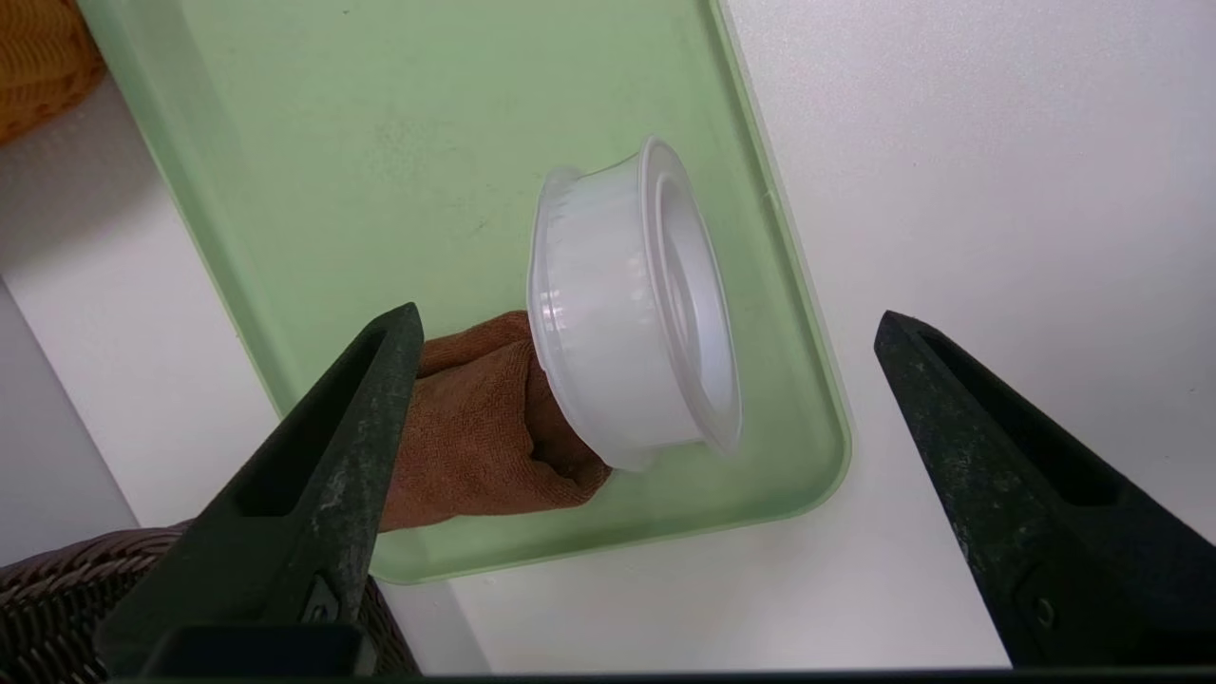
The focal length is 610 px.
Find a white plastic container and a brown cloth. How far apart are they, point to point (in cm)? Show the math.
White plastic container: pixel (628, 303), depth ≈ 16.1 cm
Brown cloth: pixel (475, 428), depth ≈ 22.3 cm
Difference in the image plane ≈ 6.8 cm
Depth difference = 22.3 − 16.1 = 6.2 cm
Straight-line distance = √(difference in the image plane² + depth difference²) = √(6.8² + 6.2²) = 9.2 cm
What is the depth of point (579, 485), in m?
0.24
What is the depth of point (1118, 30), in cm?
19.7
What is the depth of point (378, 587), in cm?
35.2
